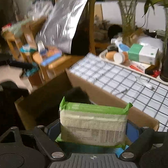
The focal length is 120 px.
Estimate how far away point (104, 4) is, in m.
1.10
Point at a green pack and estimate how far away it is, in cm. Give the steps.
Position in the image: (93, 124)
Edge pixels: (60, 120), (126, 125)
Size in pixels = √((126 − 60)² + (125 − 120)²) = 66 px
Actual size ≈ 6.7 cm
Depth = focal length × actual size ÷ size in pixels = 120 × 6.7 ÷ 66 = 12.2 cm
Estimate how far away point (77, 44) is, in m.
0.76
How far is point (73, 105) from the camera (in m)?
0.12
